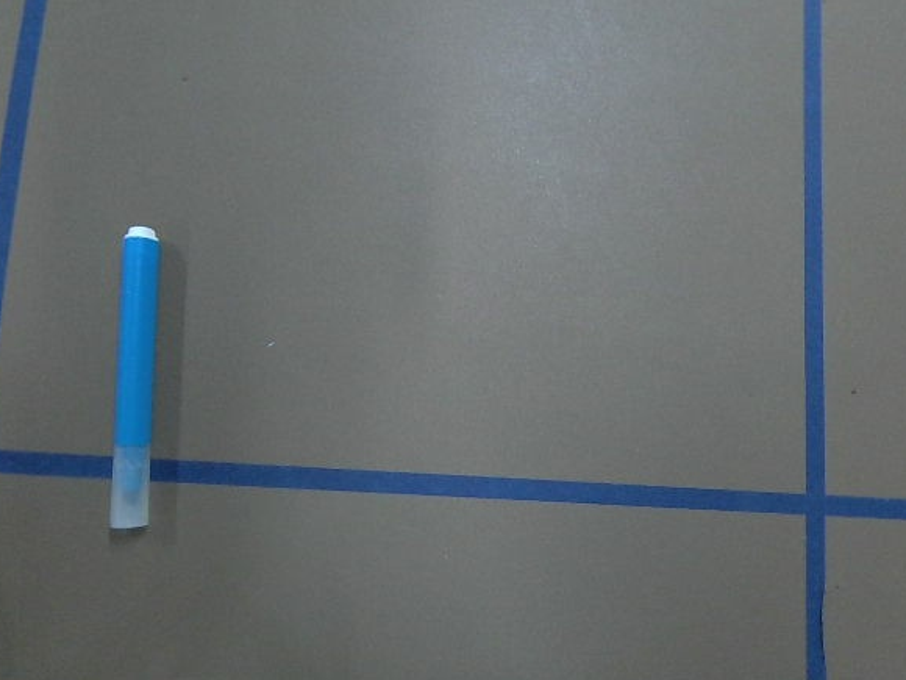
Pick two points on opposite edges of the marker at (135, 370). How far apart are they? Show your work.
Physical size ≈ 13.2 cm
Edges: (128, 526), (142, 227)
Size in pixels = sqrt((142 - 128)^2 + (526 - 227)^2) = 299 px
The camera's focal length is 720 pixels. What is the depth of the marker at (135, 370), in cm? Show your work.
Distance from the camera = focal length * physical size / size in pixels = 720 * 13.2 / 299 = 31.8 cm
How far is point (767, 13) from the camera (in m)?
0.389
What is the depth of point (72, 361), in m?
0.324
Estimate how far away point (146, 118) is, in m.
0.345
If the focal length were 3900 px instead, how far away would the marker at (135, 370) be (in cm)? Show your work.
Distance from the camera = focal length * physical size / size in pixels = 3900 * 13.2 / 299 = 172.2 cm
